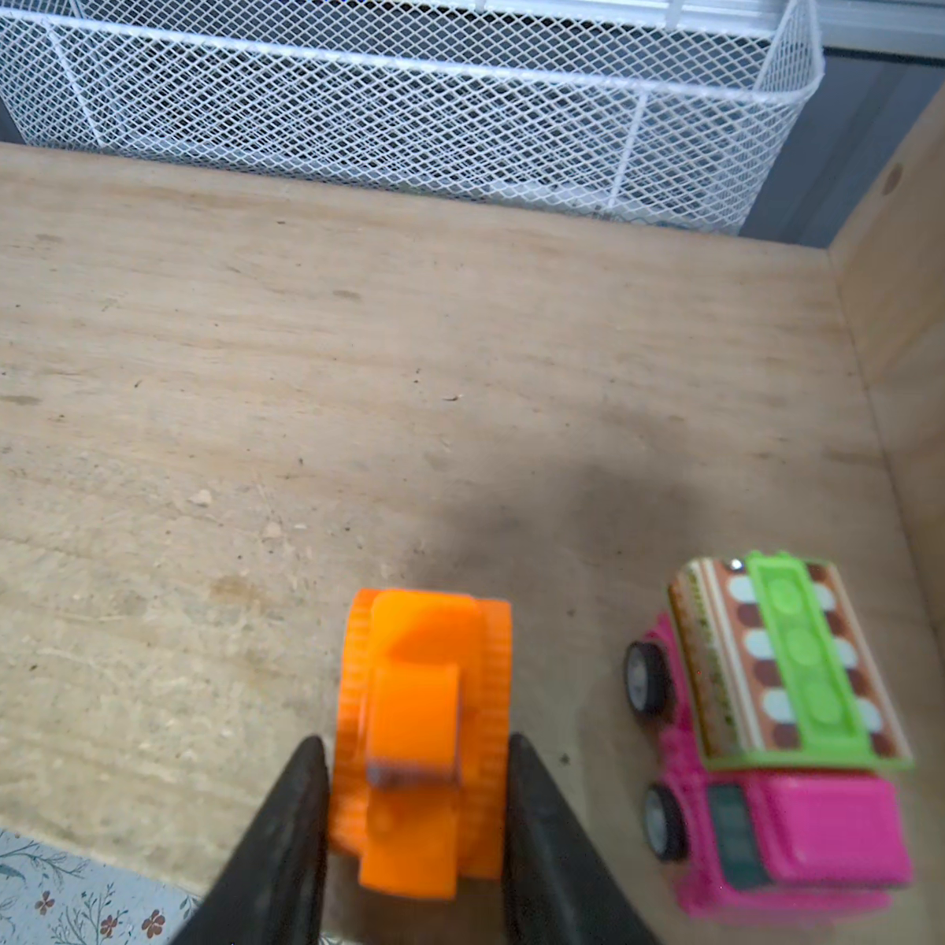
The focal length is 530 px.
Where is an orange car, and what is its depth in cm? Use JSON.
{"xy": [424, 691], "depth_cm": 7.2}
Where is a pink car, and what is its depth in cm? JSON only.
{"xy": [792, 844], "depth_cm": 7.2}
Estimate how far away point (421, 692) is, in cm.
7.2
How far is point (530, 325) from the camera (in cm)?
16.3
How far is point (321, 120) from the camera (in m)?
0.241
